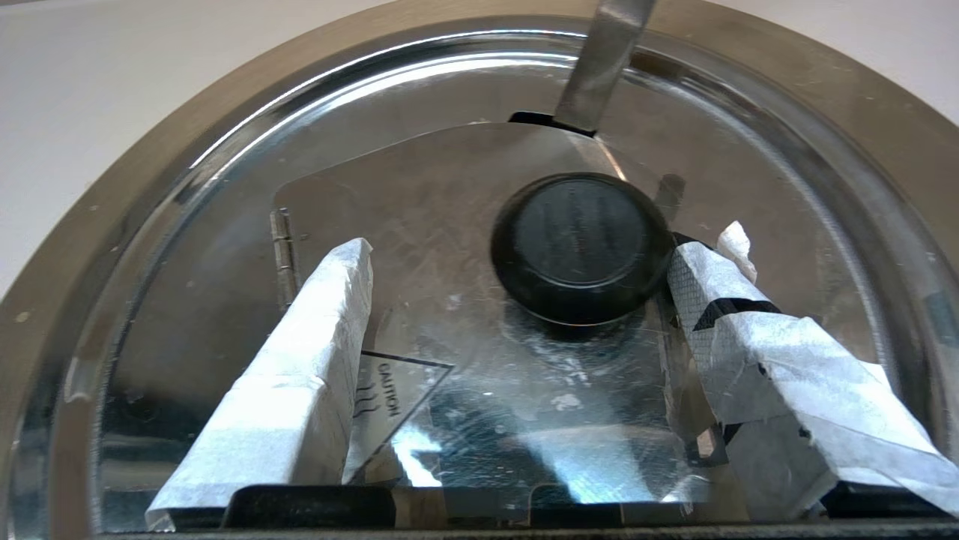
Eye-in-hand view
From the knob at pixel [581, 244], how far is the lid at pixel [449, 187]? Roughly 52 mm
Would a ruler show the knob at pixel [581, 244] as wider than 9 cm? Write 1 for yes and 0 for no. 0
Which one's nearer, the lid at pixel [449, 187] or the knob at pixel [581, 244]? The knob
